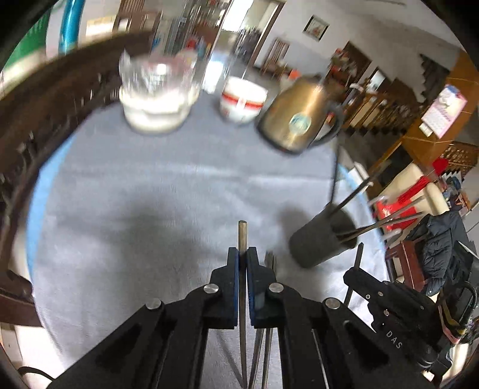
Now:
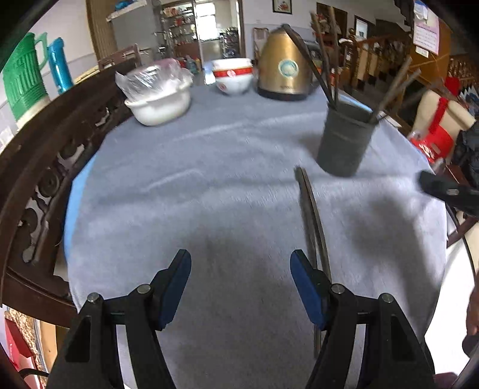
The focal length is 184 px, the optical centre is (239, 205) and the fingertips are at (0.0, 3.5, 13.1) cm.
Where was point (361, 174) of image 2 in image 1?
[320, 266]
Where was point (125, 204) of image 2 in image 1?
[92, 238]
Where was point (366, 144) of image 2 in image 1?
[335, 254]
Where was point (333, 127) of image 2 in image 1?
[314, 226]
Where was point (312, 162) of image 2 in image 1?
[283, 245]
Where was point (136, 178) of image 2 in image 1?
[107, 205]
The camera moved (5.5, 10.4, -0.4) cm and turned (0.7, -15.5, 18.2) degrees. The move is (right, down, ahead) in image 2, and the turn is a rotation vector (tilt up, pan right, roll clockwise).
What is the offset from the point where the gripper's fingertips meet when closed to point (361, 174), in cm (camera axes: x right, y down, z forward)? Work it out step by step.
Match in image 1: (320, 266)
Lens distortion: too large to triangulate
Depth by eye ≈ 25.7 cm
Right of the camera ≈ 20.5 cm
Down from the camera ≈ -5.2 cm
Offset = (right, down, depth) - fingertips = (20.5, -5.2, 25.7) - (0.0, 3.5, 13.1) = (20.5, -8.7, 12.6) cm
Between the fingers? no
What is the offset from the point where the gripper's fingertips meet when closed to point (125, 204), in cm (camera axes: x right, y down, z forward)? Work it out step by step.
Match in image 1: (92, 238)
Lens distortion: too large to triangulate
Depth by eye ≈ 24.7 cm
Right of the camera ≈ -17.7 cm
Down from the camera ≈ -0.2 cm
Offset = (right, down, depth) - fingertips = (-17.7, -0.2, 24.7) - (0.0, 3.5, 13.1) = (-17.7, -3.7, 11.6) cm
Between the fingers? no
